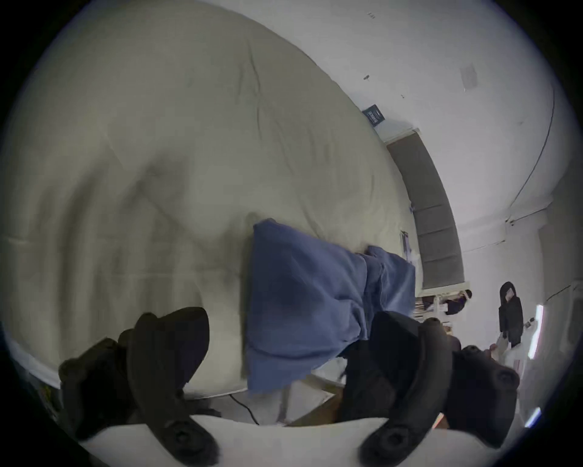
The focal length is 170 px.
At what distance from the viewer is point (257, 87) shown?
20.5 cm

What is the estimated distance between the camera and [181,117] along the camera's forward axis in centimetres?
11.8

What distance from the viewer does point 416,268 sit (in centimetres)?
73.2

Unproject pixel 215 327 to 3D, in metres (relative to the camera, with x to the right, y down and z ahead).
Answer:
(-0.058, 0.071, 0.110)

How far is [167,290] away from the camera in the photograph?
0.093m

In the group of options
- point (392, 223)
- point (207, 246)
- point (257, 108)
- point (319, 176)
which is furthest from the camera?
point (392, 223)

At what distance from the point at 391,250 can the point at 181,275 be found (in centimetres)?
54.9

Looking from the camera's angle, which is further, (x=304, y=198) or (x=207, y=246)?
(x=304, y=198)

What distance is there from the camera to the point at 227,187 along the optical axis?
145 millimetres

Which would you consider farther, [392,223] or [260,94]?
[392,223]

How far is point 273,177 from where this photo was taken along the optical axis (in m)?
0.188

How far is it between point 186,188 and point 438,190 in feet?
4.147

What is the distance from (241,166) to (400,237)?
705 millimetres

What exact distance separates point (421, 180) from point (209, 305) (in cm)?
129.5

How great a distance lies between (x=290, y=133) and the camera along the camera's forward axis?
23.0 centimetres

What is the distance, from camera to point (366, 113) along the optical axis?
3.199ft

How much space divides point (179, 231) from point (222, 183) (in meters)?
0.058

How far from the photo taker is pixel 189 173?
0.121 m

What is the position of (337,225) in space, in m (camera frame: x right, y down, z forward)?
(0.073, -0.014, 0.268)

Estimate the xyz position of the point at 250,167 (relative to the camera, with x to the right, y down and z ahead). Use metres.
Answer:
(-0.043, -0.069, 0.167)

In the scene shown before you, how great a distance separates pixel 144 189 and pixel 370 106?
1.371 m

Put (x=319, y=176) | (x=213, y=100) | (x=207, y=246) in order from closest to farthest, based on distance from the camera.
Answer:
(x=207, y=246), (x=213, y=100), (x=319, y=176)

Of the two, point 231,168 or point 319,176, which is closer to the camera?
point 231,168
